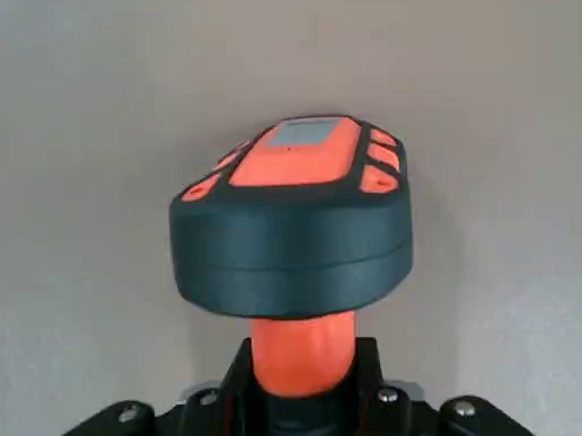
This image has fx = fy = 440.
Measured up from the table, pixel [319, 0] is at 0.0 in.
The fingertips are 1.3 in off the table.
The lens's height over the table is 7.4 in.
